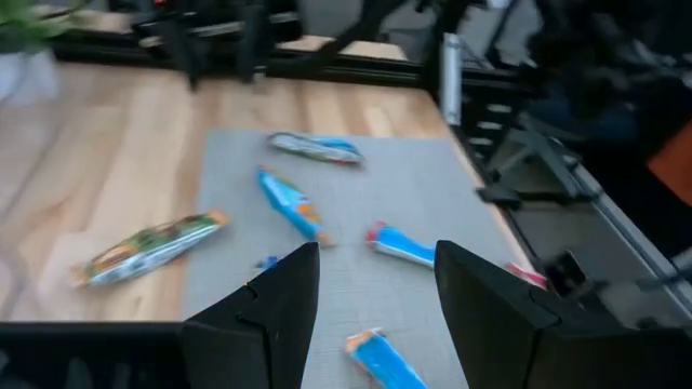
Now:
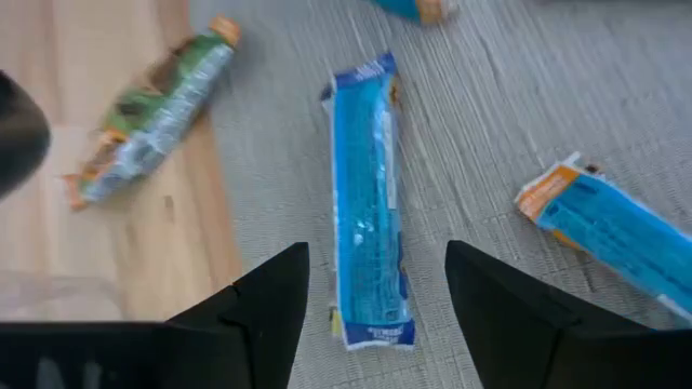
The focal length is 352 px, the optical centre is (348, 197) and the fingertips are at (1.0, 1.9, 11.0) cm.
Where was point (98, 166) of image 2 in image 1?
[108, 265]
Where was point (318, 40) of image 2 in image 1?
[266, 237]
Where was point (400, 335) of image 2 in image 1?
out of view
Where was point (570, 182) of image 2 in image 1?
[370, 338]
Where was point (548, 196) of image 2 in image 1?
[359, 343]
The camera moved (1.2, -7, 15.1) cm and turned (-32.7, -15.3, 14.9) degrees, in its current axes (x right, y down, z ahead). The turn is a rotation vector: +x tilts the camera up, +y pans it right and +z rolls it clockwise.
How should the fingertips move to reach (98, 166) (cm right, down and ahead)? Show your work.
Same point in image 1: (108, 265)
Lens distortion: small
Corrected for the turn = (108, 265) rotated by (32.7, 15.3, -14.9) degrees = (222, 106)
Disparity in x = 222 − 98 = 124 px
Pixels from centre = 222 − 348 = -126 px
Depth = (focal length × move right − pixels from centre × move ahead) ÷ disparity = (352 × 1.2 − (-126) × 15.1) ÷ 124 = (422.4 − (-1902.6)) ÷ 124 = 2325 ÷ 124 = 18.8 cm
Right of the camera ≈ -13.6 cm
Down from the camera ≈ -1.7 cm
Offset = (right, down, depth) − fingertips = (-13.6, -1.7, 18.8) − (1.0, 1.9, 11.0) = (-14.6, -3.6, 7.8) cm
Between the fingers? no
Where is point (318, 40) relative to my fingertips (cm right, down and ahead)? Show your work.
Same point in image 1: (266, 237)
Lens distortion: small, but the parallax is too slight for a reliable depth
Depth by eye ≈ 20.6 cm
Right of the camera = (x − centre x) × depth ÷ focal length = (318 − 348) × 20.6 ÷ 352 = -1.8 cm
Down from the camera = (y − centre y) × depth ÷ focal length = (40 − 197) × 20.6 ÷ 352 = -9.2 cm
Offset = (right, down, depth) − fingertips = (-1.8, -9.2, 20.6) − (1.0, 1.9, 11.0) = (-2.8, -11.1, 9.6) cm
Between the fingers? no
